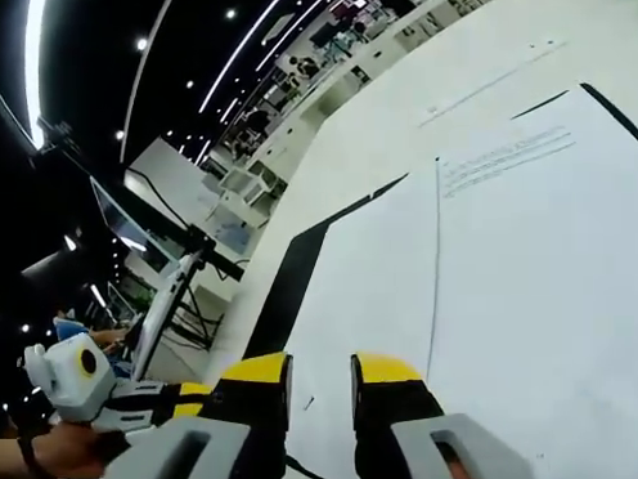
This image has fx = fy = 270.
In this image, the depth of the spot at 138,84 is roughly 2.396 m.
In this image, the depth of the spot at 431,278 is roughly 0.183 m.
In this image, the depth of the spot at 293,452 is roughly 0.170 m.
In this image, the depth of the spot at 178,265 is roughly 0.442 m.
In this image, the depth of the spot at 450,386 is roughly 0.121 m.
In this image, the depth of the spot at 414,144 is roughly 0.340 m.
